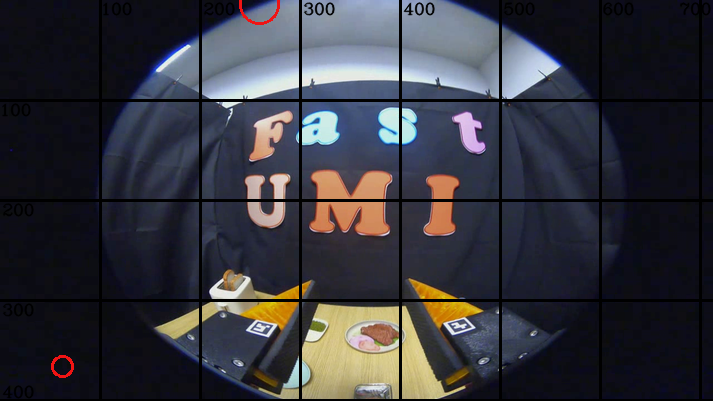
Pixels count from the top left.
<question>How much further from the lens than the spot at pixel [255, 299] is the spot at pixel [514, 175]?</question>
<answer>approx. 0.094 m</answer>
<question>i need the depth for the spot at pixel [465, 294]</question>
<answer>approx. 0.739 m</answer>
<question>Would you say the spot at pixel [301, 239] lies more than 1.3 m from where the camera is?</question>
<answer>no</answer>
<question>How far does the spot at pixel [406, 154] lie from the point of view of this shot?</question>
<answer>approx. 0.761 m</answer>
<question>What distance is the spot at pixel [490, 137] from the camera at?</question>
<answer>approx. 0.708 m</answer>
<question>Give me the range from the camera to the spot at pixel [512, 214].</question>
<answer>approx. 0.701 m</answer>
